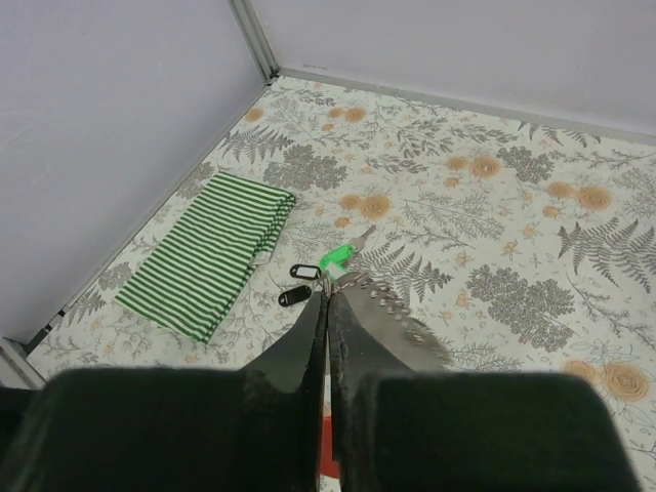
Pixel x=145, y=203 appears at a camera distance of 30.5 inches.
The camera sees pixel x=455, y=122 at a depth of 25.8 inches.
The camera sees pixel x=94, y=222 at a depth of 27.9 inches.
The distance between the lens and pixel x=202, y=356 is 21.4 inches.
